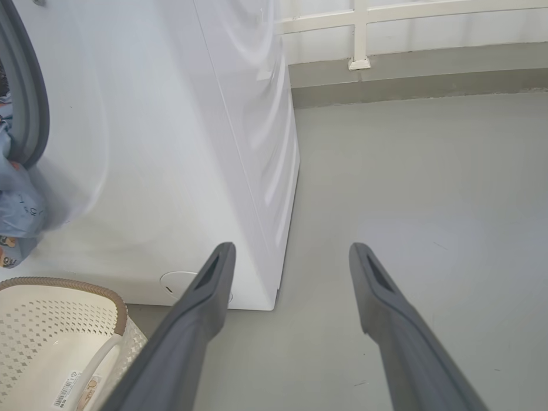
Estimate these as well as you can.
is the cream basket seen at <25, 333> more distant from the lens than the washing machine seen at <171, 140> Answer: Yes.
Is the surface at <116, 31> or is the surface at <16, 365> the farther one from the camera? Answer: The surface at <16, 365>.
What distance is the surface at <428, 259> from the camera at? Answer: Around 18.8 inches.
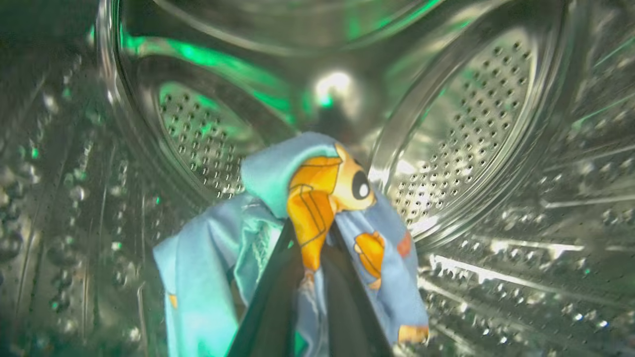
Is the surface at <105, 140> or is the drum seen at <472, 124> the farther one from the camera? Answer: The drum seen at <472, 124>.
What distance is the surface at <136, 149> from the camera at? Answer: Around 11.3 inches.
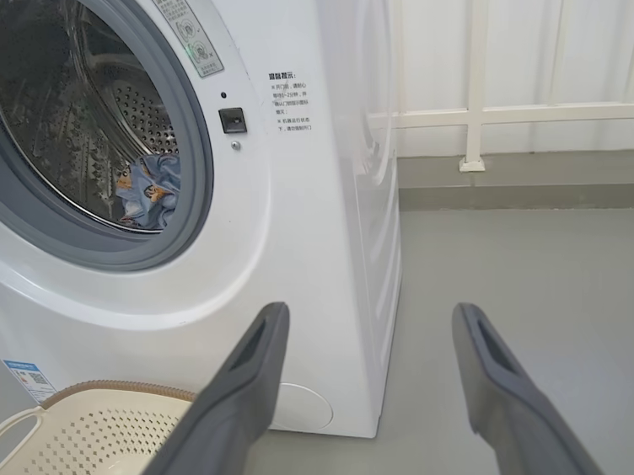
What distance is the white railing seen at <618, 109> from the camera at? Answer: Around 38.8 inches.
